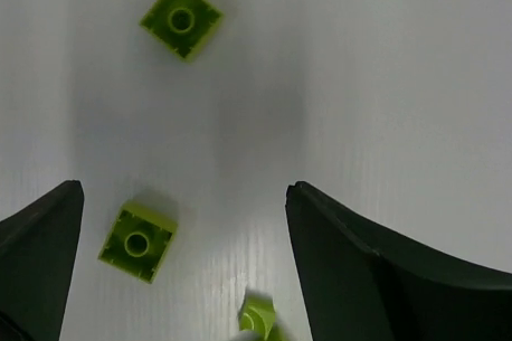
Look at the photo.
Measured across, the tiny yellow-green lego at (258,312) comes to 2cm.
